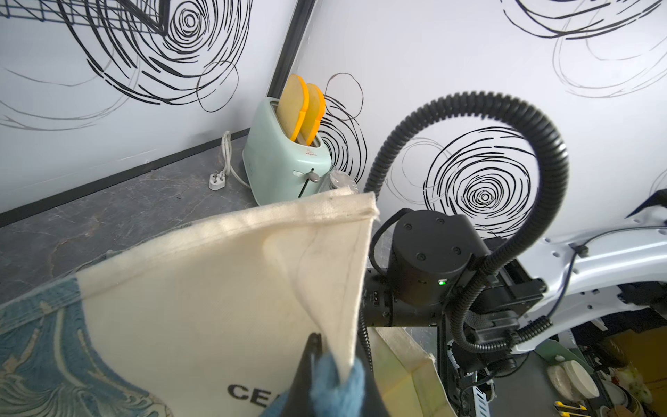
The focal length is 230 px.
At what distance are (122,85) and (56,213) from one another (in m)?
0.203

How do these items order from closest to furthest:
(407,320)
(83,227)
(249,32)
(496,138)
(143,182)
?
(407,320)
(83,227)
(143,182)
(249,32)
(496,138)

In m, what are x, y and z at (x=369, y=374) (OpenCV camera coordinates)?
(0.012, 0.046, 0.070)

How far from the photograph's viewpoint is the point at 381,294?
234 mm

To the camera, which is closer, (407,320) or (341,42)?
(407,320)

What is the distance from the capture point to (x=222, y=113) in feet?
1.965

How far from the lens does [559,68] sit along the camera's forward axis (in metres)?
0.491

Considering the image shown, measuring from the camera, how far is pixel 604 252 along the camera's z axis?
9.17 inches

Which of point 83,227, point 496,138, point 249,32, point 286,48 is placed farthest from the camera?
point 286,48

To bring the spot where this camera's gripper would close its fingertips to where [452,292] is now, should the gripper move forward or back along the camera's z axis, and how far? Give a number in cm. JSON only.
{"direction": "forward", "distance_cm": 10.1}

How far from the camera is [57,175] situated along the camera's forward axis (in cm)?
35.9

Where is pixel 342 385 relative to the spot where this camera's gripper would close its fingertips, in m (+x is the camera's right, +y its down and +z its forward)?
(0.003, -0.004, -0.029)

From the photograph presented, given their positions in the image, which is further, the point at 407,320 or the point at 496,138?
the point at 496,138

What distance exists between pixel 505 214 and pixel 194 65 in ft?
2.738

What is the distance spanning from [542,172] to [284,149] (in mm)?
391

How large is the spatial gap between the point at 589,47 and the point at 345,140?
552mm

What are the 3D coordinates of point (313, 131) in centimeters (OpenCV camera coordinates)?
(-3.7, -15.8, 49.5)

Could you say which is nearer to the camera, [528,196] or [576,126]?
[576,126]

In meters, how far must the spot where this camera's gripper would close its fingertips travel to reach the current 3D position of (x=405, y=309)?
0.154

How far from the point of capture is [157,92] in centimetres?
42.3

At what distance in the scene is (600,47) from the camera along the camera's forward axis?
1.506ft

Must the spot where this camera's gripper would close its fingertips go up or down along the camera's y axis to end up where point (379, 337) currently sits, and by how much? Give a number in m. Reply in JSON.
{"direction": "down", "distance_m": 0.103}

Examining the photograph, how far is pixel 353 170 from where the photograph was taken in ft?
2.508

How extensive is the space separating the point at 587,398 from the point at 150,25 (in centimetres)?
124.2

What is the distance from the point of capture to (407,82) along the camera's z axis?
602 mm

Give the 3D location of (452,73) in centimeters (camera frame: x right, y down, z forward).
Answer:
(29.0, -30.8, 55.9)

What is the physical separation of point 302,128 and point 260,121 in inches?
3.73
